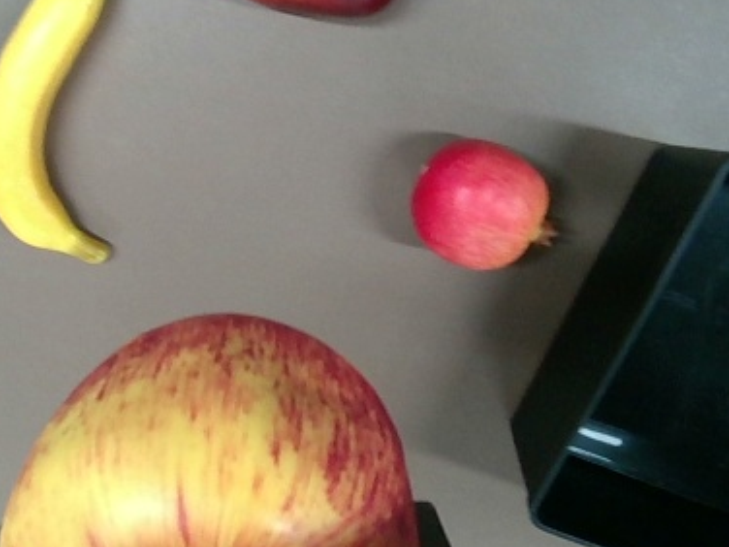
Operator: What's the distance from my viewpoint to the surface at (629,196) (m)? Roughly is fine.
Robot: 0.51 metres
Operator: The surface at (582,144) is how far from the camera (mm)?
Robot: 499 millimetres
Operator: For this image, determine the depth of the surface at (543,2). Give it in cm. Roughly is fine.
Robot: 47 centimetres
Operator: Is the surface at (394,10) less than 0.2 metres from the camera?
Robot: nope
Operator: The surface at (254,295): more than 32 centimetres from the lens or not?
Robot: yep
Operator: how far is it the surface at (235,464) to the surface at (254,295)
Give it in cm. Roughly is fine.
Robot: 42 centimetres
